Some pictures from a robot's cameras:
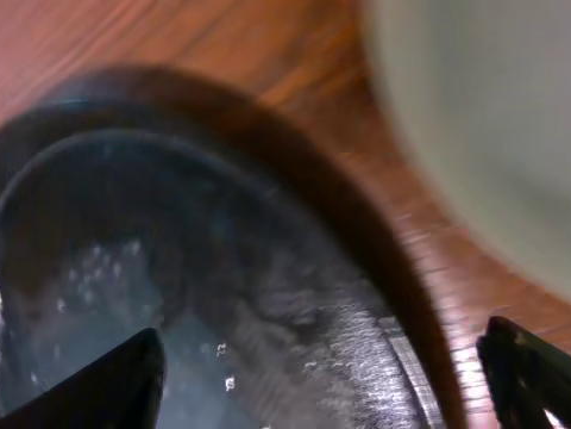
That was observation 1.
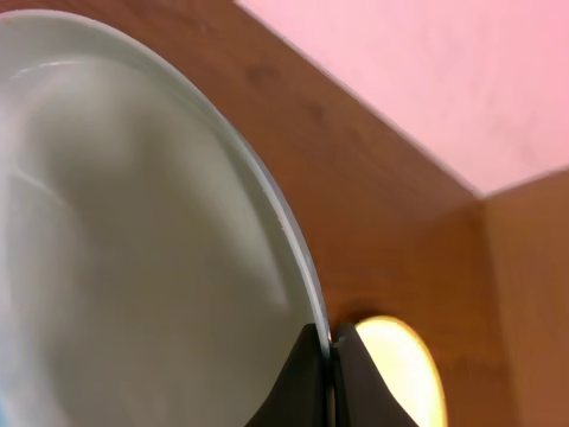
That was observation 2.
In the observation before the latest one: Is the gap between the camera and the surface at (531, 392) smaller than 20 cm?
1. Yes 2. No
1.
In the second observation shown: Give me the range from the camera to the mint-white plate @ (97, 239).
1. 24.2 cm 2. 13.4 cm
2.
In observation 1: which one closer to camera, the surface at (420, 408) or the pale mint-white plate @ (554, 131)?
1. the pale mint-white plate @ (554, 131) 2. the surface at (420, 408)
1.
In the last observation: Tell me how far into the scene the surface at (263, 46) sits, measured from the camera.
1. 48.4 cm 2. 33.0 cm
1.
